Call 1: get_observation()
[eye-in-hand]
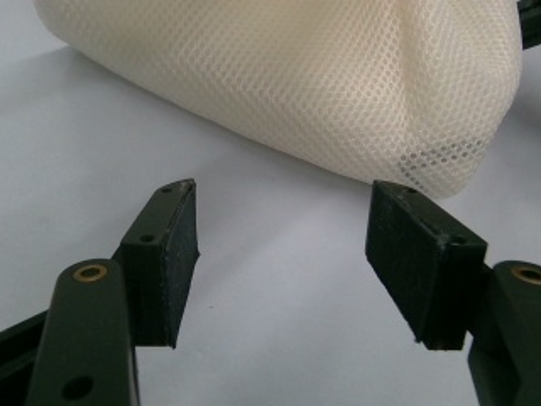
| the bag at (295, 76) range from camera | 169 mm |
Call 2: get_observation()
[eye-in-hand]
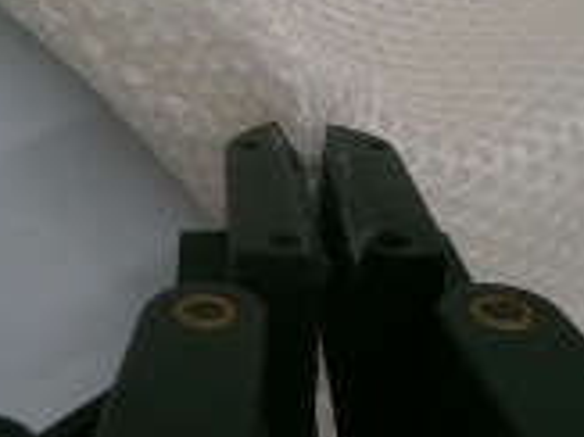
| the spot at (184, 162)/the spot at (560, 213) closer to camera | the spot at (184, 162) |
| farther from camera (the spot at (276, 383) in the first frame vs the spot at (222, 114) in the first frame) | the spot at (222, 114) in the first frame |
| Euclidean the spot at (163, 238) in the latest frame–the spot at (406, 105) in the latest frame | 49 mm |
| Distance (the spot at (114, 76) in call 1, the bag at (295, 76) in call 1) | 100 mm |
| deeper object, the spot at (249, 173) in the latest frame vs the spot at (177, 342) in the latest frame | the spot at (249, 173) in the latest frame |
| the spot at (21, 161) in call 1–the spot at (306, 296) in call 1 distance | 148 mm |
